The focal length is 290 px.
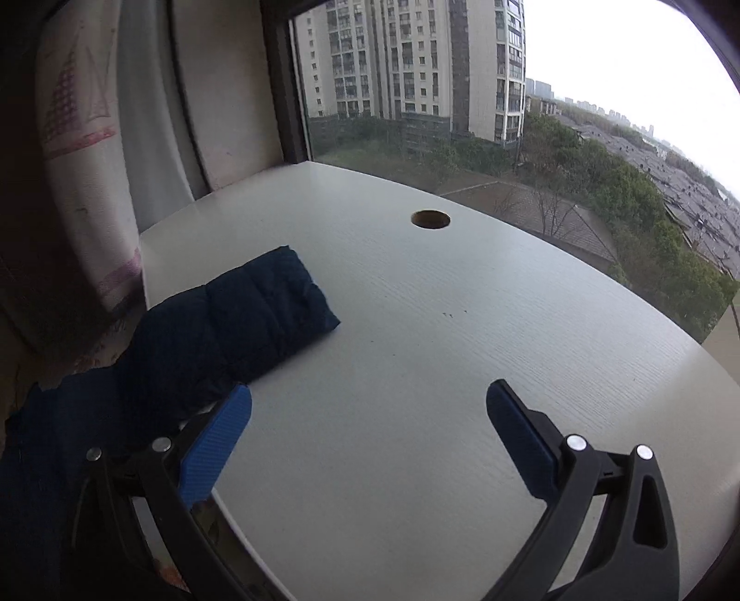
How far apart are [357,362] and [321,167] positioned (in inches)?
19.70

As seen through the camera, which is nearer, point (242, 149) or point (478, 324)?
point (478, 324)

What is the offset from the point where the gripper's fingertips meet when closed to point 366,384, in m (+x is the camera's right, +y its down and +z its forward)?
(-0.003, 0.025, 0.083)

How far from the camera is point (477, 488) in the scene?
0.148 meters

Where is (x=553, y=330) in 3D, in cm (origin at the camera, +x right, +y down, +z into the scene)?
(17.3, 2.5, 22.8)

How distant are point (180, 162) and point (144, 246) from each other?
18.5 centimetres

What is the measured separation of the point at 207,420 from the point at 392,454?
13.3cm

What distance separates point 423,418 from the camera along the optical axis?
0.188 meters

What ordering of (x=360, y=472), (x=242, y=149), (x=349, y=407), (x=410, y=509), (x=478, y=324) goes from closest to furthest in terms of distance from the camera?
(x=410, y=509) → (x=360, y=472) → (x=349, y=407) → (x=478, y=324) → (x=242, y=149)

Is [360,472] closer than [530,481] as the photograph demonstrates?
No

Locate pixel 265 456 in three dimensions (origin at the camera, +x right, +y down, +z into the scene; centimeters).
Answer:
(-7.4, 10.8, 17.4)

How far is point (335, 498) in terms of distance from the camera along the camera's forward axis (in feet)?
0.499

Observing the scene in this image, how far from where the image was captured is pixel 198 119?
420mm

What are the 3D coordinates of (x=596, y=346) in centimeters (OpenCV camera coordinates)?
(21.8, 4.0, 20.9)

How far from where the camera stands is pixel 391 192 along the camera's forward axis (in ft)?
1.458

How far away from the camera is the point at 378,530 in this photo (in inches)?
5.34

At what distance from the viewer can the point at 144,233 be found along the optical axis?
0.465 m

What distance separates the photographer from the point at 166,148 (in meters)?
0.396

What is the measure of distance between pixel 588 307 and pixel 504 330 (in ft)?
0.384

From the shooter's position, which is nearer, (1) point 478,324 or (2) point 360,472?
(2) point 360,472

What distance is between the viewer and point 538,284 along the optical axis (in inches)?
10.63

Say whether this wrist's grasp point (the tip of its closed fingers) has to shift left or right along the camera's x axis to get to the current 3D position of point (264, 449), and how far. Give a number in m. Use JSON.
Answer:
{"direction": "left", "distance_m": 0.077}

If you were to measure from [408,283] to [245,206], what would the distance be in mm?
366

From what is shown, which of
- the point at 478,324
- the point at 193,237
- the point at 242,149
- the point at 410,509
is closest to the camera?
the point at 410,509

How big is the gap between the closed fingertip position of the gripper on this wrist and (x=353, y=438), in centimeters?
7.8

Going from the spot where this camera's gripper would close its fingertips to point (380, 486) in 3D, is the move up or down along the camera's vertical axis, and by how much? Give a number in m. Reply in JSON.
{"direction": "down", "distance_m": 0.080}

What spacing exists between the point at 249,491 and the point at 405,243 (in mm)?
302
